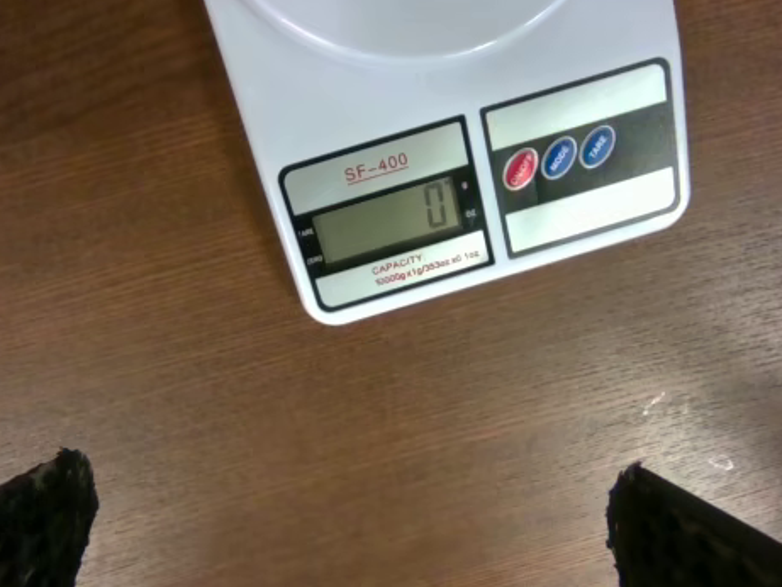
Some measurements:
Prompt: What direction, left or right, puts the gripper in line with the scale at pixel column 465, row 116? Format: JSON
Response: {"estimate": "right"}

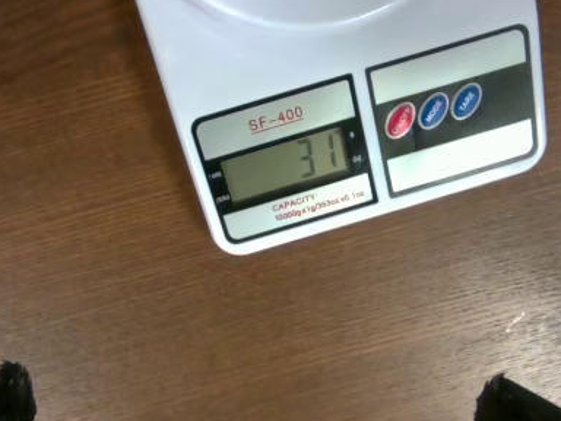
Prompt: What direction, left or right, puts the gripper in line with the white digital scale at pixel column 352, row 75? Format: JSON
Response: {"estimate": "right"}

